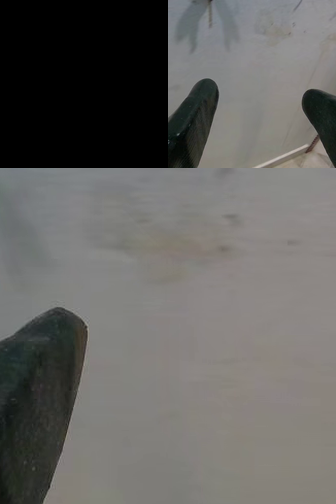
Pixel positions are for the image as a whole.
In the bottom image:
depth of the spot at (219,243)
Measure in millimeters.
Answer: About 323 millimeters.
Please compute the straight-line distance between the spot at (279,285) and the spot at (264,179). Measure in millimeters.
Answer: About 88 millimeters.
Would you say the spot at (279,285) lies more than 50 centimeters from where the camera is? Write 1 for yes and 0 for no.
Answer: 0
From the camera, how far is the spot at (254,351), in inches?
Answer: About 15 inches.
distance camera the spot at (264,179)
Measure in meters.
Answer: About 0.29 meters.
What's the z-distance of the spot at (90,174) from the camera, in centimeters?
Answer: About 30 centimeters.
